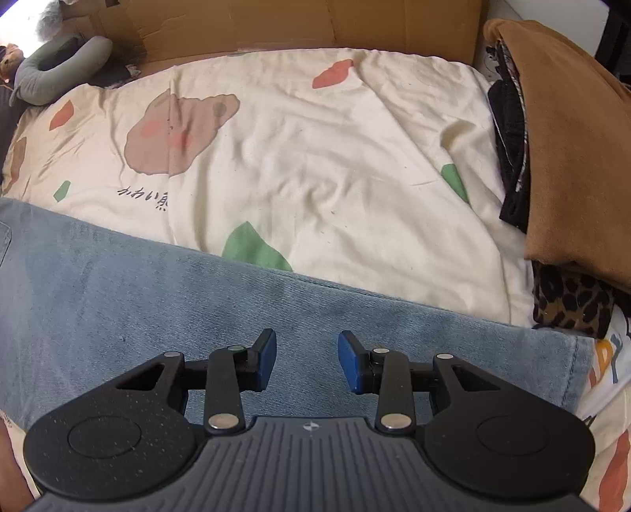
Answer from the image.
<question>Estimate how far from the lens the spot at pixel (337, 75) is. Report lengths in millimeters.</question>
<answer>It's about 321 millimeters away.</answer>
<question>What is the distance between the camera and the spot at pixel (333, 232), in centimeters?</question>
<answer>I'd say 22.9 centimeters.</answer>
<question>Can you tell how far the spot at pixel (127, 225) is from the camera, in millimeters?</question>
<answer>Somewhere near 269 millimeters.</answer>
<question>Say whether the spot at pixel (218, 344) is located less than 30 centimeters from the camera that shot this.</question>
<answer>yes</answer>
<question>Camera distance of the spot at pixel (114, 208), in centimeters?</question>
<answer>Roughly 28.5 centimeters.</answer>
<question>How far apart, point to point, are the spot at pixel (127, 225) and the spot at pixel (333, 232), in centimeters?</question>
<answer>Looks like 21.7 centimeters.</answer>
